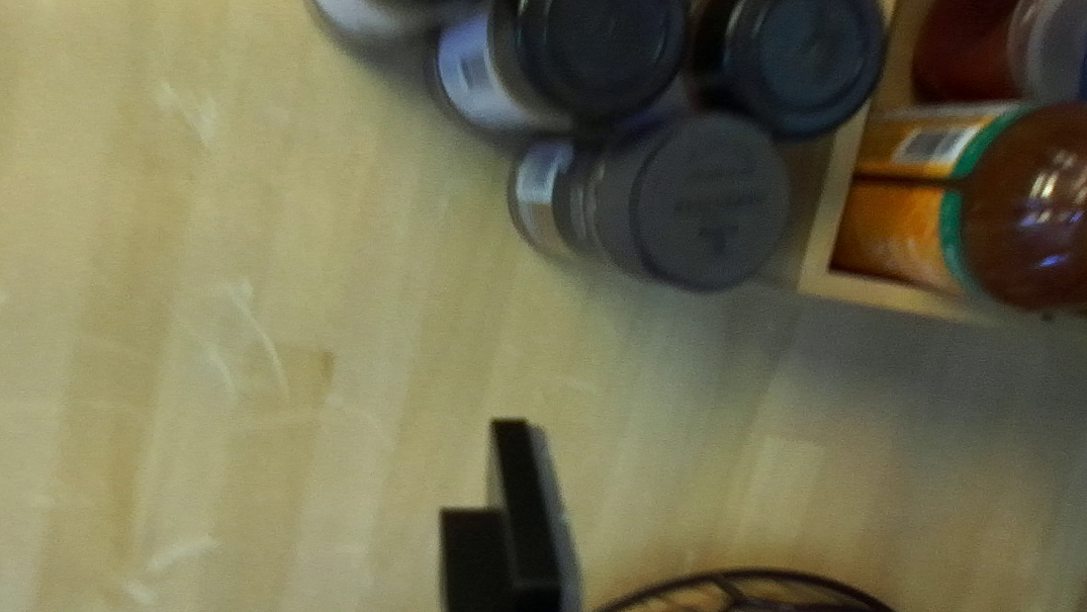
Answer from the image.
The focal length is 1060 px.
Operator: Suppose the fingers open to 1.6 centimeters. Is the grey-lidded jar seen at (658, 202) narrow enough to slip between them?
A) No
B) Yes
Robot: A) No
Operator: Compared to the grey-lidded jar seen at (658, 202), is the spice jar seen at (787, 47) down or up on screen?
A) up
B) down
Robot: A) up
